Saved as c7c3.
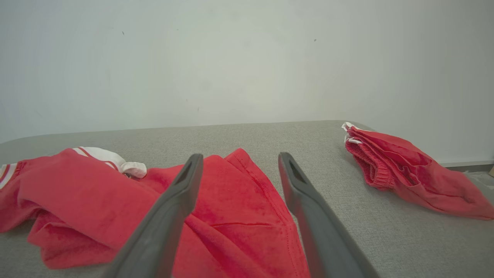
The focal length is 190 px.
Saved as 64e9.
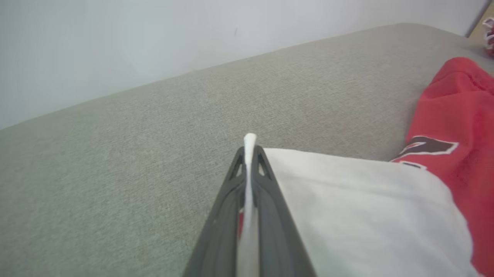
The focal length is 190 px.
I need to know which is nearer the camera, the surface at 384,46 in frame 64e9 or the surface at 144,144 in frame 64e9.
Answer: The surface at 144,144 in frame 64e9.
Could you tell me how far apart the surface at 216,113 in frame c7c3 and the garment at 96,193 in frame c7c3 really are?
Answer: 49.7 centimetres.
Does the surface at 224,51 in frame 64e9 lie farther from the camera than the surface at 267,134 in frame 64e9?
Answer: Yes.
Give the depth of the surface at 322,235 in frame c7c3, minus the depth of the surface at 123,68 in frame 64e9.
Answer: -34.1 centimetres.
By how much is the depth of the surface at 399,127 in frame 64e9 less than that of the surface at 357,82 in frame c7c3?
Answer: 43.7 centimetres.
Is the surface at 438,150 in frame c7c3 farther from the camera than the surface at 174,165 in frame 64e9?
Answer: Yes.
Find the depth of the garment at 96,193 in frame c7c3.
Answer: 20.8 centimetres.
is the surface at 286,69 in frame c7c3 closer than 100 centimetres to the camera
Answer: Yes.
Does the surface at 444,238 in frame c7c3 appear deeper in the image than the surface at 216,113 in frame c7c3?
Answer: No.
